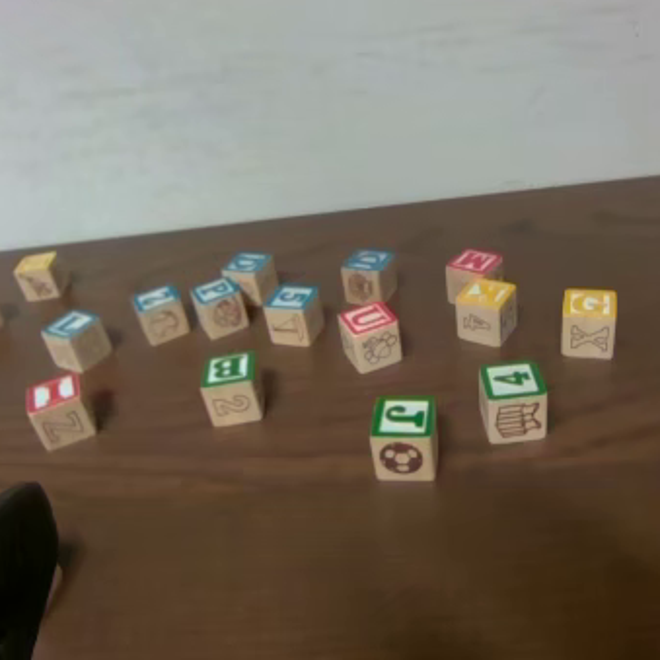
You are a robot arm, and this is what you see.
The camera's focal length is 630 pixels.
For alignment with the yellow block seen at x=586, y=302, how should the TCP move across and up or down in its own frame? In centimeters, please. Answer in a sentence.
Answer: The gripper should go 13 centimeters to the right and 8 centimeters down.
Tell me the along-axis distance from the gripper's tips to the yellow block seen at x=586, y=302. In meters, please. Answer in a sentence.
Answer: The gripper's remaining advance to be level with the yellow block seen at x=586, y=302 is 0.27 meters.
